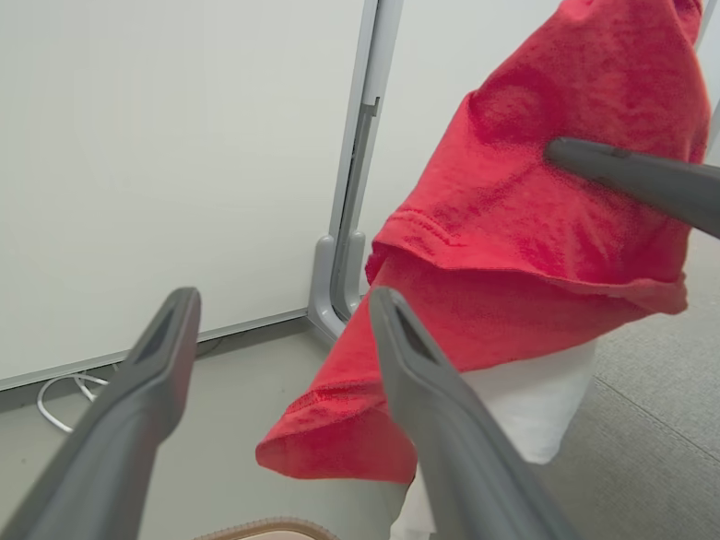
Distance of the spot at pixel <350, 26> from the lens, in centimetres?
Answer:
71.5 centimetres
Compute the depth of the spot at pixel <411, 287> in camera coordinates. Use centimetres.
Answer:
18.8 centimetres
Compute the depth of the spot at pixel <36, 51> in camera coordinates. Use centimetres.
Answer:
47.4 centimetres
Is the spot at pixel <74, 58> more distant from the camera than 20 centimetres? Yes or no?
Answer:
Yes
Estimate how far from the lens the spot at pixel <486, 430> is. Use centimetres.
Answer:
6.7 centimetres
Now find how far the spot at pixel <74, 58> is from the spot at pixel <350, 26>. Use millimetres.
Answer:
416 millimetres
